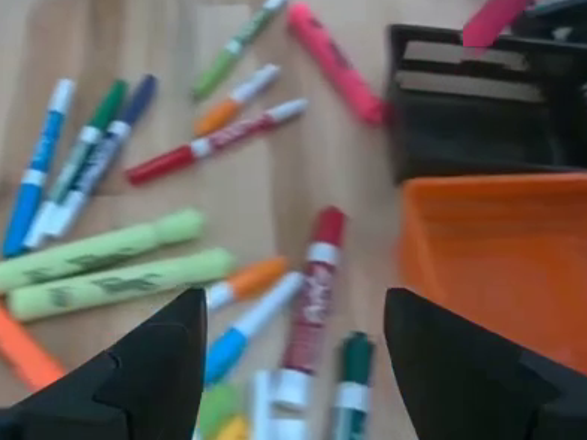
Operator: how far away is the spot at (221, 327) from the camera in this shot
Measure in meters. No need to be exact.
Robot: 0.27 m
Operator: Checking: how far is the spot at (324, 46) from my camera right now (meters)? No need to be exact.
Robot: 0.37 m
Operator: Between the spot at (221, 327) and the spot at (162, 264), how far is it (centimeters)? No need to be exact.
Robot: 5 cm
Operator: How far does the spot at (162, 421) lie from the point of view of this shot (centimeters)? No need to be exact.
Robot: 7 cm
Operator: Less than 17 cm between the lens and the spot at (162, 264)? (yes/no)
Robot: no
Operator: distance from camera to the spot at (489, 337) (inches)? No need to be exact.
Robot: 3 in
